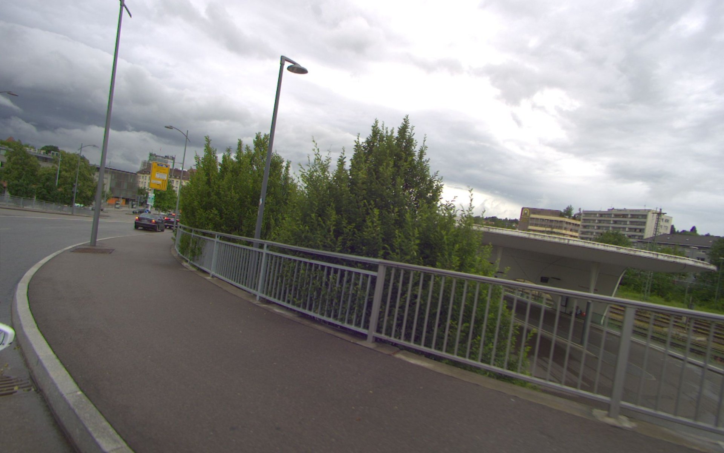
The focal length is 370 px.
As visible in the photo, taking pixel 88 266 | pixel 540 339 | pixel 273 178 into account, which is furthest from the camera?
pixel 540 339

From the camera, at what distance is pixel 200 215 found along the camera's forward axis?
925 centimetres

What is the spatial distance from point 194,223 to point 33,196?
1734 inches

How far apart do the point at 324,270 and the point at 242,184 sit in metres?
5.51

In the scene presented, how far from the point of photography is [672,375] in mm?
25778

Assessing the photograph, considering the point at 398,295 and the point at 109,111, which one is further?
the point at 109,111

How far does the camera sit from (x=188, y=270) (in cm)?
914

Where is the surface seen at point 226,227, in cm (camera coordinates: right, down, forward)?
(-350, -21, 952)

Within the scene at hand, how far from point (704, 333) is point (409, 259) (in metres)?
64.7

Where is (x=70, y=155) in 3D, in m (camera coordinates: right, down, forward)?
(-58.35, -15.53, 74.16)

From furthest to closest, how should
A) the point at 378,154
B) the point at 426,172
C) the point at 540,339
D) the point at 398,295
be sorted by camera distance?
1. the point at 540,339
2. the point at 426,172
3. the point at 378,154
4. the point at 398,295

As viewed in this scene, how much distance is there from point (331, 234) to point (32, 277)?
18.0 feet

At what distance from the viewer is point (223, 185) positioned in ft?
30.9

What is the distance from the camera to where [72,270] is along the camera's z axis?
7511mm

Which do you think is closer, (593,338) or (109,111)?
(109,111)

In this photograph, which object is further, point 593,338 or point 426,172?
point 593,338

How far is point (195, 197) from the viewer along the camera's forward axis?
9.46 meters

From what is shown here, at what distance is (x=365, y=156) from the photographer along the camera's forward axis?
6.33m

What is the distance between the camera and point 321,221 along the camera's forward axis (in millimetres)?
5816

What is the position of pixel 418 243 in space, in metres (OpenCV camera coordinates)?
(0.69, 0.09, 4.71)

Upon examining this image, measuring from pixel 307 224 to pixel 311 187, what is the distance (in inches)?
23.7

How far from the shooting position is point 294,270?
5643 millimetres

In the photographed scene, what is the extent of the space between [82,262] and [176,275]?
101 inches
